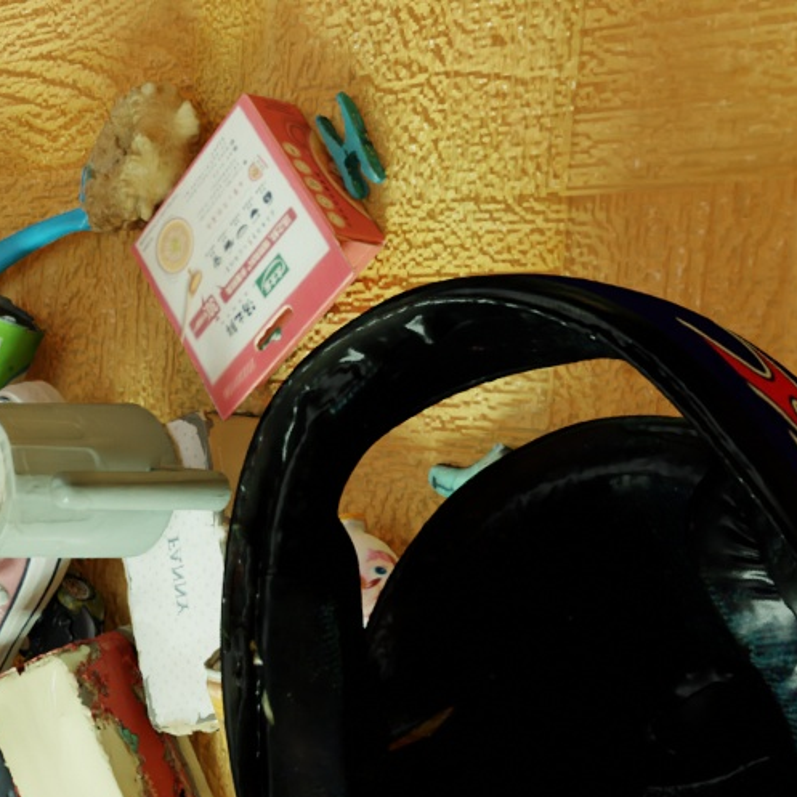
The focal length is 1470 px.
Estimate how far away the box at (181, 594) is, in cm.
79.5
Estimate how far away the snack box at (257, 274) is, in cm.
76.7
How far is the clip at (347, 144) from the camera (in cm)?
74.1
